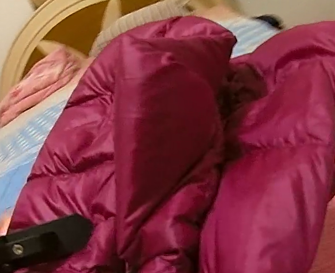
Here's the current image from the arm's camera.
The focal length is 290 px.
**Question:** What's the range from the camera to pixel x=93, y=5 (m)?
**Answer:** 1.733 meters.

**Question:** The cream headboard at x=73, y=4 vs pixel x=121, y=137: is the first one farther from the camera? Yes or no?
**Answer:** Yes.

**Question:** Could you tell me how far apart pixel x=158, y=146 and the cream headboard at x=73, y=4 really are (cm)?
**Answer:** 197.8 centimeters.

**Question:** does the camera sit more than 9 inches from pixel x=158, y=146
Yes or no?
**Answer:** No.

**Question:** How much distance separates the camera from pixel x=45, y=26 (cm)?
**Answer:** 179.4 centimeters.

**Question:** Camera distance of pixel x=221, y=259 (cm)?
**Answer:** 7.3 centimeters.

